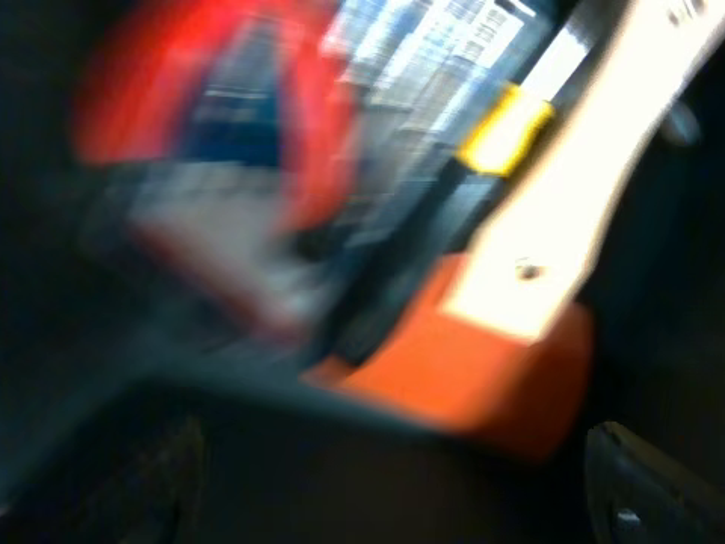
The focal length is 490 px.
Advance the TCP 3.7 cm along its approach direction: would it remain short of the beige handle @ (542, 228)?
yep
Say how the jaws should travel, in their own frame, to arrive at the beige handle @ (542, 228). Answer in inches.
right 1.6, up 0.9, forward 2.3
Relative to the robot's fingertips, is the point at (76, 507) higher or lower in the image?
lower
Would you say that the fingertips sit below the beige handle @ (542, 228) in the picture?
yep
